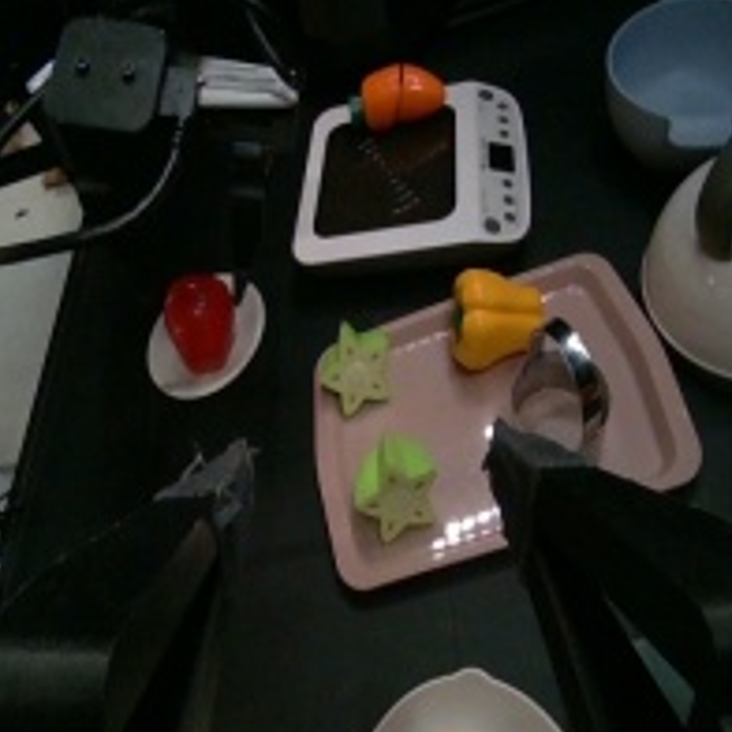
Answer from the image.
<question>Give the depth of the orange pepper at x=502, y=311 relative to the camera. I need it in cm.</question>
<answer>38.1 centimetres from the camera.</answer>
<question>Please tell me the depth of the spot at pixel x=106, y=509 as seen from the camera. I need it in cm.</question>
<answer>Maybe 40.6 centimetres.</answer>
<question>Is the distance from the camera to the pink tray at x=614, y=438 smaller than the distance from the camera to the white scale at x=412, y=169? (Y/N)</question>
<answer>Y.</answer>
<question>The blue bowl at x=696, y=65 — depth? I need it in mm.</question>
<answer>That's 468 millimetres.</answer>
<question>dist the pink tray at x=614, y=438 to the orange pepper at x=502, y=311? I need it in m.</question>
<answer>Roughly 0.089 metres.</answer>
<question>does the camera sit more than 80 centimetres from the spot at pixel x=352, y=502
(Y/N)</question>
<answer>N.</answer>
